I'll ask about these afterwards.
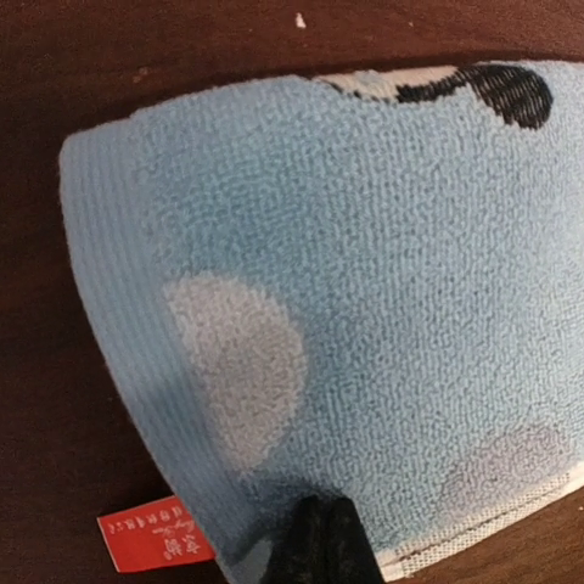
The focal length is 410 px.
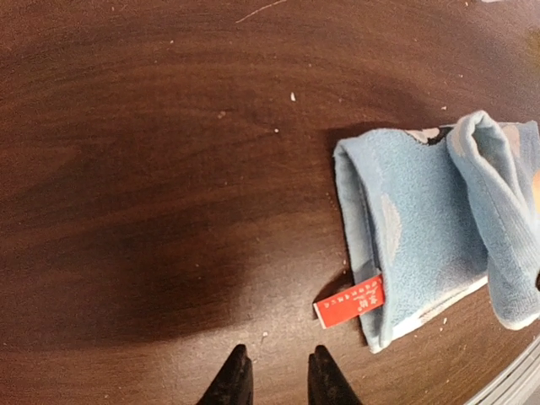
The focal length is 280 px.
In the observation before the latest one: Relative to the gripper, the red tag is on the left.
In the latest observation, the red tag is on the right.
